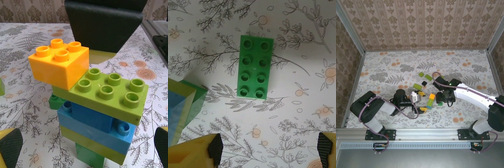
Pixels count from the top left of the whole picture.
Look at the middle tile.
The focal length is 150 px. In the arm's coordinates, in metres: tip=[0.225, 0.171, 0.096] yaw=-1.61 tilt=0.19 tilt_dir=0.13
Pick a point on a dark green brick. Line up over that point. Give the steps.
Dark green brick: at (253, 67)
Going straight down, the gripper lands at: (271, 95)
Error right in the picture: about -0.017 m
Error up in the picture: about 0.036 m
Picture right, in the arm's axes = (cos(yaw), sin(yaw)) = (cos(-1.61), sin(-1.61)) = (-0.039, -0.999)
Picture up, in the arm's axes = (-sin(yaw), cos(yaw)) = (0.999, -0.039)
Move = error right * picture right + error up * picture up = -0.017 * (-0.039, -0.999) + 0.036 * (0.999, -0.039) = (0.037, 0.016) m
New position = tip + move = (0.225, 0.171) + (0.037, 0.016) = (0.262, 0.187) m
Distance to move = sqrt(0.037^2 + 0.016^2) = 0.040 m
Already lined up (within 0.02 m)? 0.040 >= 0.02, so no
